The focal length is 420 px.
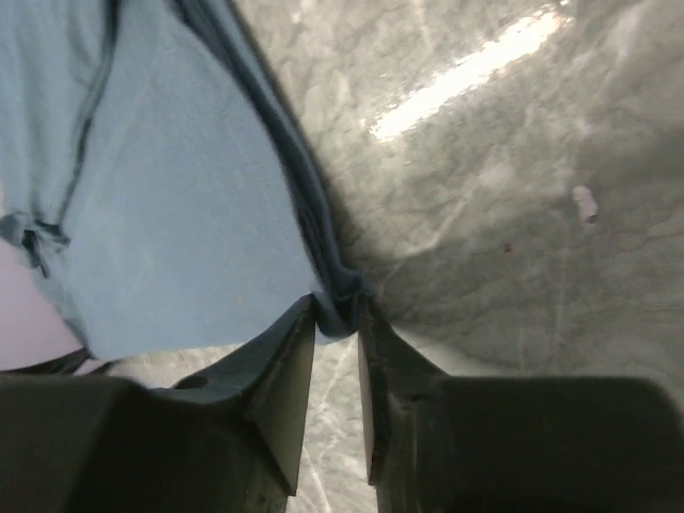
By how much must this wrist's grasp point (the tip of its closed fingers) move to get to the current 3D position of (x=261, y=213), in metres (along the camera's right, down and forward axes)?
(-0.028, -0.034, 0.010)

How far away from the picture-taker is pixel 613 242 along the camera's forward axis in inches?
3.40

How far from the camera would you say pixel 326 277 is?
0.14m

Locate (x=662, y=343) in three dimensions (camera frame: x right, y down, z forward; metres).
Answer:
(0.067, 0.019, 0.089)

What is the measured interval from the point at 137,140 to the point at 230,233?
0.224 feet

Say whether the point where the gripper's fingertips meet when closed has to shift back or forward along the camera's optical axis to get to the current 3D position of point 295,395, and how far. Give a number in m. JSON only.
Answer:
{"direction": "back", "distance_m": 0.042}

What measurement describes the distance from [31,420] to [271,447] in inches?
2.07

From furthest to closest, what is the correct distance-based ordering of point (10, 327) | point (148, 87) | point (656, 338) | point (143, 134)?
point (10, 327) > point (143, 134) > point (148, 87) > point (656, 338)

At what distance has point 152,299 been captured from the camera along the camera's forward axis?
1.003ft

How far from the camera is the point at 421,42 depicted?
9.3cm

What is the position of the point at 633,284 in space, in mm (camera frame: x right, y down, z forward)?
(60, 6, 88)

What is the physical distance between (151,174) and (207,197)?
0.155 feet

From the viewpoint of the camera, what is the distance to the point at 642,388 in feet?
0.11

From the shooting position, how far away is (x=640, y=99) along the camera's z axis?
0.238ft

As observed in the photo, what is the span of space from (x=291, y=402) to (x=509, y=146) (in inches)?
3.02

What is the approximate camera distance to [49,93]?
0.754ft

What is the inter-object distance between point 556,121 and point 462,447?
0.242 ft

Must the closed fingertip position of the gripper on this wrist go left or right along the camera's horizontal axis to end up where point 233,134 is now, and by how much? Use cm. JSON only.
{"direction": "left", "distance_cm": 3.5}

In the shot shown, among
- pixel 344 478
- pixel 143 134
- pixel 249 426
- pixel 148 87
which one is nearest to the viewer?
pixel 249 426

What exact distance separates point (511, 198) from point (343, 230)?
0.192 ft

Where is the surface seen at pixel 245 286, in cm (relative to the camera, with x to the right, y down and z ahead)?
(-5.0, 1.5, 19.8)

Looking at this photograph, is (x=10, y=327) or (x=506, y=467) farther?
(x=10, y=327)

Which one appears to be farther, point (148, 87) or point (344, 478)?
point (344, 478)

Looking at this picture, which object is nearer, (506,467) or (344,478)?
(506,467)

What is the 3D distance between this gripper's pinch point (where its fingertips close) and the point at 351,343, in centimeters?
2.7

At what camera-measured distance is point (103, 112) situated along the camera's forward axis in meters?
0.21

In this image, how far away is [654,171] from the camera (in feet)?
0.25
